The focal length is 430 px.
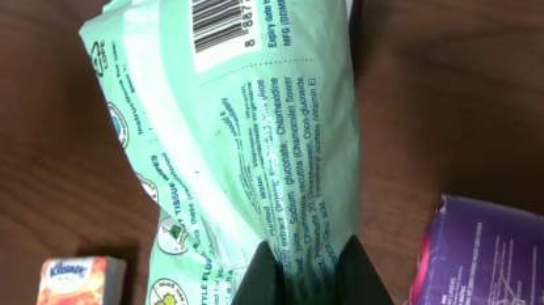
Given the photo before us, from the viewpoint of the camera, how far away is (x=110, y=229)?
35.7 cm

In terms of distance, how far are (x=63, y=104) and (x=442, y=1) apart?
0.366 meters

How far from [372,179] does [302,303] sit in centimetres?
24.3

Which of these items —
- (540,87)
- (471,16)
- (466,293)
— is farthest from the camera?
(471,16)

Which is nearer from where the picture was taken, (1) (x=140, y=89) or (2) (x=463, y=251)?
(1) (x=140, y=89)

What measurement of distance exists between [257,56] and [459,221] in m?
0.201

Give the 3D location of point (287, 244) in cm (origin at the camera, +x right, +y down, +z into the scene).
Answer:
(0.3, 1.8, 8.3)

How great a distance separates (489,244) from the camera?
0.231 meters

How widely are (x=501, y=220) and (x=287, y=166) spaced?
0.662 feet

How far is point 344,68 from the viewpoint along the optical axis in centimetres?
8.9

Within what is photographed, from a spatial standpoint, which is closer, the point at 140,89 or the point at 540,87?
the point at 140,89

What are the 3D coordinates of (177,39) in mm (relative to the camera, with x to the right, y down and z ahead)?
(-22, -26, 98)

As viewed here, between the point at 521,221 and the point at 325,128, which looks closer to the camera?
the point at 325,128

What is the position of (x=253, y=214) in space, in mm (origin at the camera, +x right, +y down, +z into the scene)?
(-4, 13, 92)

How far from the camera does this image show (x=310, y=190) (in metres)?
0.085

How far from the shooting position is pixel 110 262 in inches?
12.49

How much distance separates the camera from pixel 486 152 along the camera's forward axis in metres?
0.303

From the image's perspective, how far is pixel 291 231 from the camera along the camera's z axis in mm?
84

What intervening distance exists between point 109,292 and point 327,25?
0.940 ft

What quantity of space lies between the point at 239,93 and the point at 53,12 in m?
0.472

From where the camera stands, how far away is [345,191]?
89 mm

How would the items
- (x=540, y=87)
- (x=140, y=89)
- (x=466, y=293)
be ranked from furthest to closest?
(x=540, y=87)
(x=466, y=293)
(x=140, y=89)

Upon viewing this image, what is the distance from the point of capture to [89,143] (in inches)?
15.48
